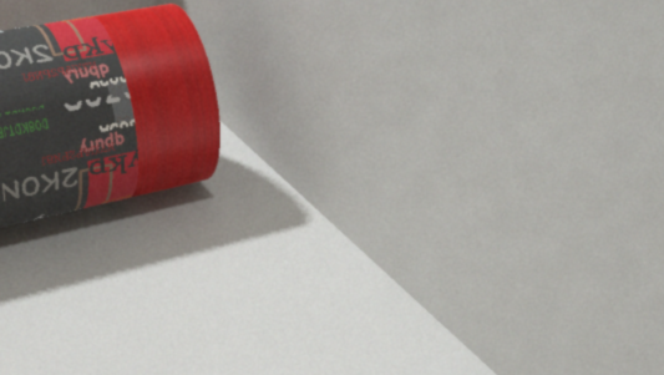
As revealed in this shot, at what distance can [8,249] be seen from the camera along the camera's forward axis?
0.489 meters

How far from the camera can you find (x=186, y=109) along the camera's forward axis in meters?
0.492

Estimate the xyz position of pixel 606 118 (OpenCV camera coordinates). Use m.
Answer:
(0.079, -0.020, 0.318)

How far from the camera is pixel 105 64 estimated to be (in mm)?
480

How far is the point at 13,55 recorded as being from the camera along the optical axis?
18.51 inches

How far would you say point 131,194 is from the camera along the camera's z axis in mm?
513

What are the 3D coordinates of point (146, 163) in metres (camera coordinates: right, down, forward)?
(-0.084, -0.011, 0.494)

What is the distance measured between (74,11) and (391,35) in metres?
0.299

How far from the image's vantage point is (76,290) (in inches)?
18.03

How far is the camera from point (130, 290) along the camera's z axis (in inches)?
18.02

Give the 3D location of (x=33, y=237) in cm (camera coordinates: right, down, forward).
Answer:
(-13.7, 2.3, 49.9)

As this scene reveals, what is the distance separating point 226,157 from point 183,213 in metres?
0.063

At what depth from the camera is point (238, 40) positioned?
56.4cm

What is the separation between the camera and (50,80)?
46.9cm
